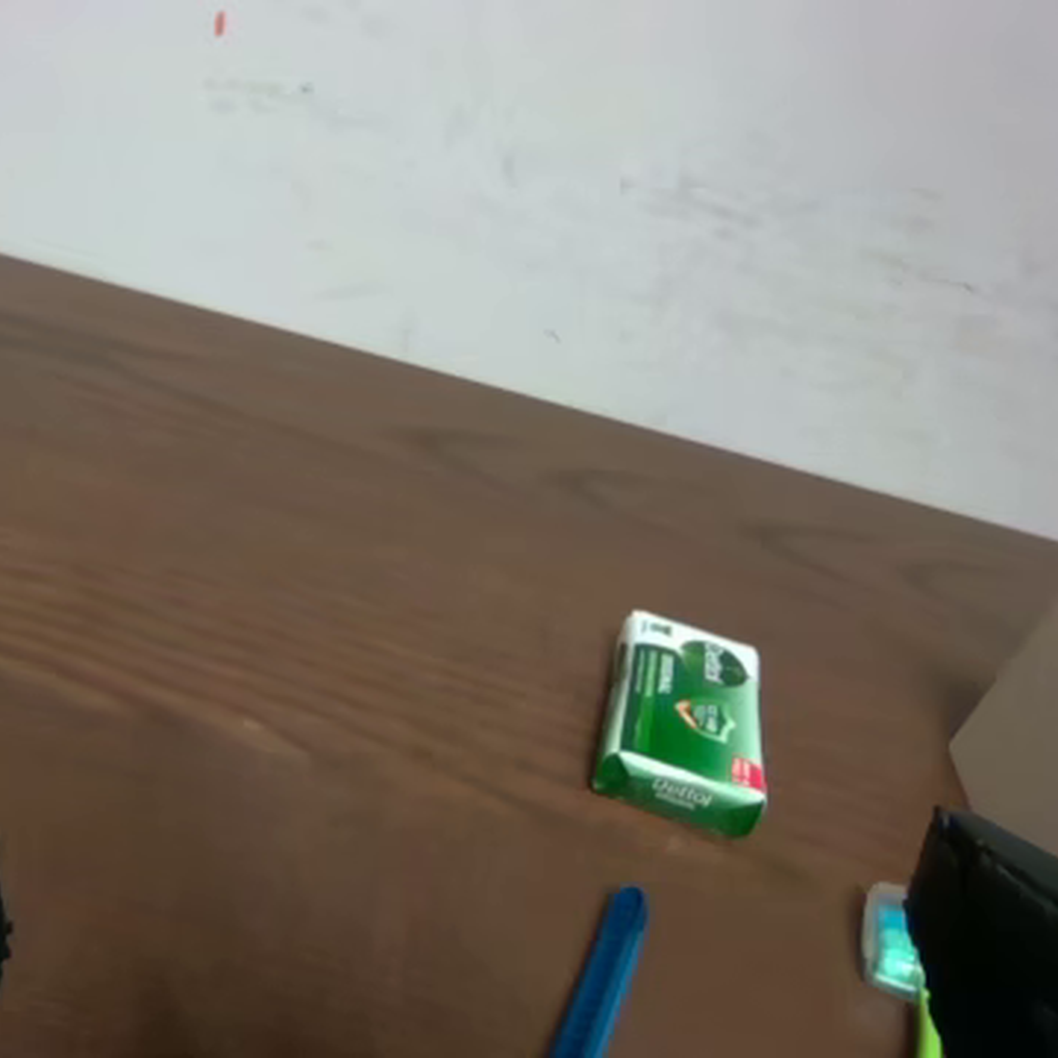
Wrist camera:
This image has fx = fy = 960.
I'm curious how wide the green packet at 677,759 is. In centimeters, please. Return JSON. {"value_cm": 5.5}
